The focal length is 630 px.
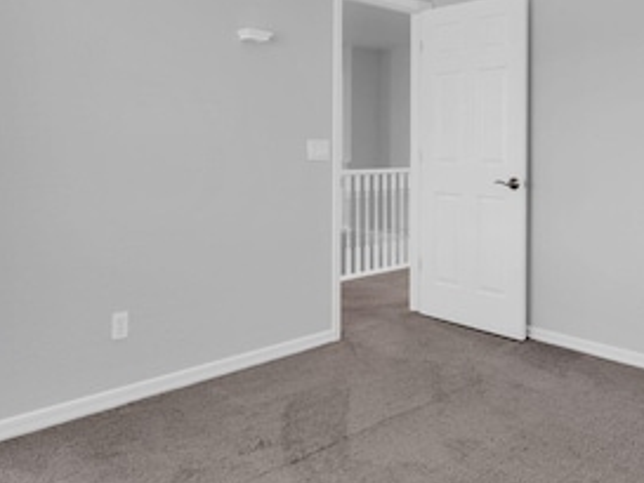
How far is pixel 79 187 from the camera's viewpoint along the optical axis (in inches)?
114

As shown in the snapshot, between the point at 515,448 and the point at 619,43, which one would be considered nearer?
the point at 515,448

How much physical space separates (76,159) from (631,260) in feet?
9.70

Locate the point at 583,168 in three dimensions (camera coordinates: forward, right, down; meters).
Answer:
(3.65, 1.57, -0.45)

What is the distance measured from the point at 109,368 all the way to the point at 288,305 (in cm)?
106

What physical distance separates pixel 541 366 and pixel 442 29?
2.24 meters

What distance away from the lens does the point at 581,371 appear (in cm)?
349

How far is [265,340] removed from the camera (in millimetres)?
3696

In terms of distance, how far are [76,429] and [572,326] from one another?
2744 millimetres

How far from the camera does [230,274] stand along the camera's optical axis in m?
3.48

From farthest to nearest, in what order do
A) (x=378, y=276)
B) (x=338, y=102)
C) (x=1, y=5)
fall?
(x=378, y=276)
(x=338, y=102)
(x=1, y=5)

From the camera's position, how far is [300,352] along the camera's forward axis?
3.84m

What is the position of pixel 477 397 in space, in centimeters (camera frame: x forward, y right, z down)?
(318, 77, 73)

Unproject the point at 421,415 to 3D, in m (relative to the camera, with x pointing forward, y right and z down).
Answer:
(2.98, 0.46, 0.76)

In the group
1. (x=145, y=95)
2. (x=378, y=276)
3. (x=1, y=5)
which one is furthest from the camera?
(x=378, y=276)

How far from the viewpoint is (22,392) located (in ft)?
9.37

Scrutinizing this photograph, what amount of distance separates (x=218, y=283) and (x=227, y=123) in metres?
0.85

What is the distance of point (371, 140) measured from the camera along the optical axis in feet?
30.0

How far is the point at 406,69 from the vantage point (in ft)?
28.4

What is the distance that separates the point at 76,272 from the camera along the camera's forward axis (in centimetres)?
294

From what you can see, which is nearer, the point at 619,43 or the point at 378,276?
the point at 619,43

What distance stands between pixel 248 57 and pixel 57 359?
1.74 meters

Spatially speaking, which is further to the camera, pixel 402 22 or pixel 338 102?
pixel 402 22
